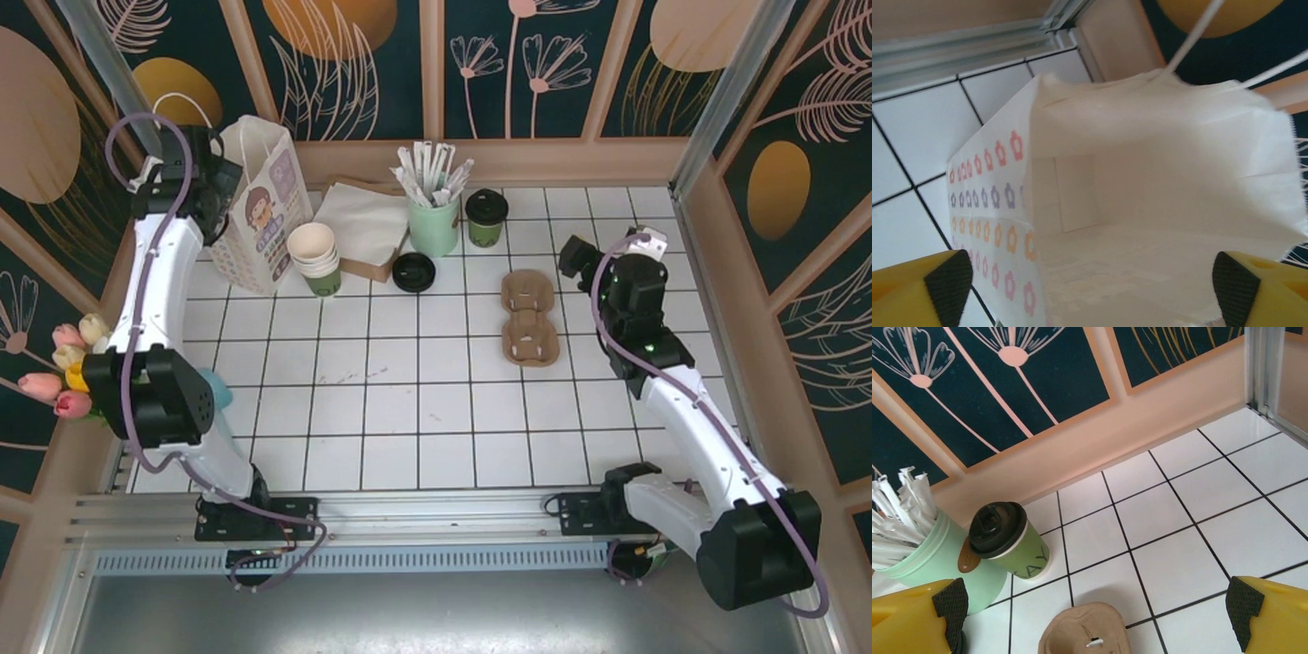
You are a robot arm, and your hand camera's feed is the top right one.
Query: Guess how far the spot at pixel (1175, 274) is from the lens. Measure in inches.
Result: around 7.0 in
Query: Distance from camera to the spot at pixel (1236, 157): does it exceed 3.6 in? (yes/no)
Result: yes
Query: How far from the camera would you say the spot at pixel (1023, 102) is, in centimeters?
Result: around 10.5 cm
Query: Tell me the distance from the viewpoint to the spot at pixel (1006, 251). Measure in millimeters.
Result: around 132 mm
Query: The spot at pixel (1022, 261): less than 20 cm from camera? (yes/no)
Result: yes
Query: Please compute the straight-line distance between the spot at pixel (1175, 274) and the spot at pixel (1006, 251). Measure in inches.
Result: around 4.4 in
